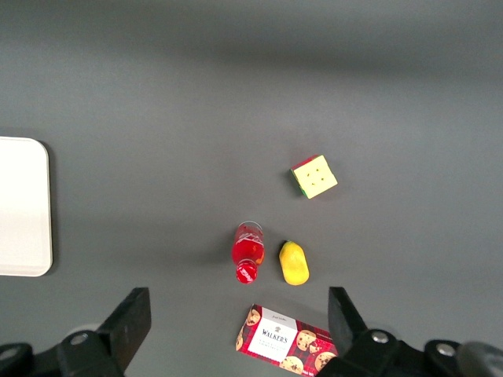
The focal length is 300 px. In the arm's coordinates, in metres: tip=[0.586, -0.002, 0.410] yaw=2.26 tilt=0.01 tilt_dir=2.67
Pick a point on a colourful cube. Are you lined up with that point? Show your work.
Colourful cube: pixel (313, 174)
Spot straight below the gripper: (249, 189)
Error right in the image ≈ 0.111 m
Error up in the image ≈ 0.030 m
Image right, in the arm's axes = (cos(yaw), sin(yaw)) = (cos(2.26), sin(2.26)) = (-0.636, 0.772)
Image up, in the arm's axes = (-sin(yaw), cos(yaw)) = (-0.772, -0.636)
Move = error right * image right + error up * image up = 0.111 * (-0.636, 0.772) + 0.030 * (-0.772, -0.636) = (-0.094, 0.067) m
New position = tip + move = (0.586, -0.002) + (-0.094, 0.067) = (0.492, 0.065) m
Length of the move = sqrt((-0.094)^2 + 0.067^2) = 0.115 m
Lined up (within 0.02 m)? 0.115 >= 0.02, so no
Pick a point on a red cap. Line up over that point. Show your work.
Red cap: pixel (247, 269)
Spot straight below the gripper: (249, 189)
Error right in the image ≈ -0.001 m
Error up in the image ≈ -0.083 m
Image right, in the arm's axes = (cos(yaw), sin(yaw)) = (cos(2.26), sin(2.26)) = (-0.636, 0.772)
Image up, in the arm's axes = (-sin(yaw), cos(yaw)) = (-0.772, -0.636)
Move = error right * image right + error up * image up = -0.001 * (-0.636, 0.772) + (-0.083) * (-0.772, -0.636) = (0.065, 0.052) m
New position = tip + move = (0.586, -0.002) + (0.065, 0.052) = (0.651, 0.050) m
Length of the move = sqrt(0.065^2 + 0.052^2) = 0.083 m
Lined up already (within 0.02 m)? 0.083 >= 0.02, so no
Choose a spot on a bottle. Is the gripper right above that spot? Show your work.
Bottle: pixel (248, 251)
Spot straight below the gripper: (249, 189)
Error right in the image ≈ 0.000 m
Error up in the image ≈ -0.076 m
Image right, in the arm's axes = (cos(yaw), sin(yaw)) = (cos(2.26), sin(2.26)) = (-0.636, 0.772)
Image up, in the arm's axes = (-sin(yaw), cos(yaw)) = (-0.772, -0.636)
Move = error right * image right + error up * image up = 0.000 * (-0.636, 0.772) + (-0.076) * (-0.772, -0.636) = (0.059, 0.048) m
New position = tip + move = (0.586, -0.002) + (0.059, 0.048) = (0.645, 0.046) m
Length of the move = sqrt(0.059^2 + 0.048^2) = 0.076 m
Lined up (within 0.02 m)? 0.076 >= 0.02, so no
